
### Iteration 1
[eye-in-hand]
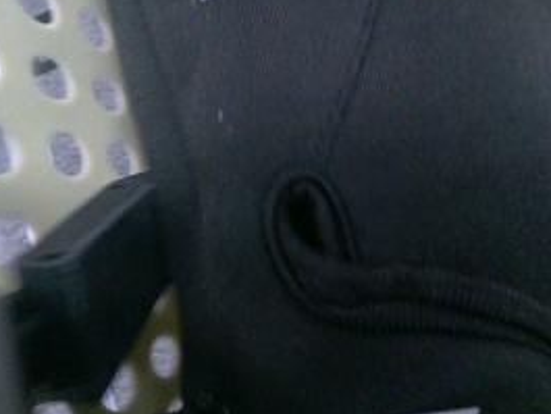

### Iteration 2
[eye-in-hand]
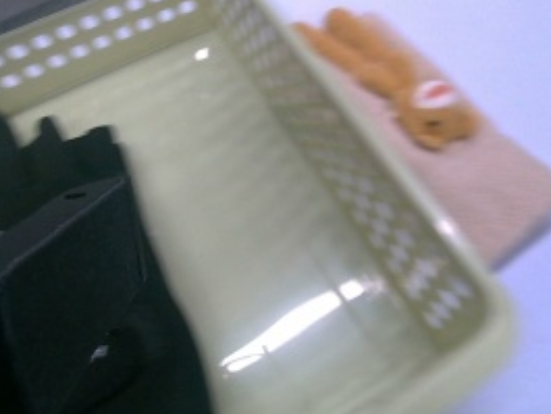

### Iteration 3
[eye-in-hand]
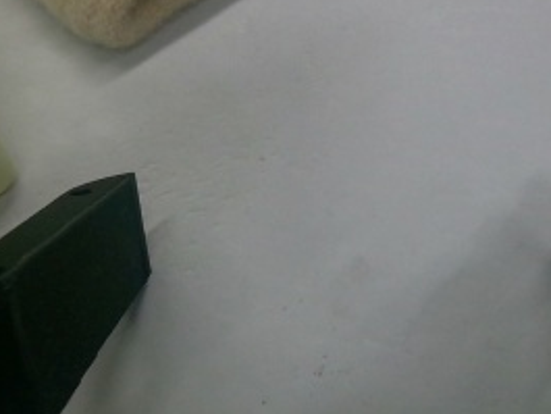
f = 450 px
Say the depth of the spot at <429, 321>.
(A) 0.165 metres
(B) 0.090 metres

B

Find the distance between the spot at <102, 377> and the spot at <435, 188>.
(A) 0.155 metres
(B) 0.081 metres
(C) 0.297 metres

B

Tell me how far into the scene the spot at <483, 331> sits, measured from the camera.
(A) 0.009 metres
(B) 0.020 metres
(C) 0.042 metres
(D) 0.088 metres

D

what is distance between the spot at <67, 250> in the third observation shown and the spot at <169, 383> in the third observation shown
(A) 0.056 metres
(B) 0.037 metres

B

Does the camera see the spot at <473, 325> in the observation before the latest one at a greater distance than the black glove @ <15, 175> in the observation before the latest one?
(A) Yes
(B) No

B

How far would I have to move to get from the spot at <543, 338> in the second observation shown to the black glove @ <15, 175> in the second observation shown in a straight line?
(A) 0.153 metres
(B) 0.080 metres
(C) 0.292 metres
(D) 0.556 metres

C

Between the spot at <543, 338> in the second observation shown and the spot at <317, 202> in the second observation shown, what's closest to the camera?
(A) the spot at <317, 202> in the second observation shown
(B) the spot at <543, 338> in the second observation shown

B

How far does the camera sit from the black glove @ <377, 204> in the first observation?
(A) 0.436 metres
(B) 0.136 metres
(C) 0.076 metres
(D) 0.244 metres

C

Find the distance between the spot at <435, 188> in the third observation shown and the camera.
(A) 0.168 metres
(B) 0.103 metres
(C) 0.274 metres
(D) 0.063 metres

B

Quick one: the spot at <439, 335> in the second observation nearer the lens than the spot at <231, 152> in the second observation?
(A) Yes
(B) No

A

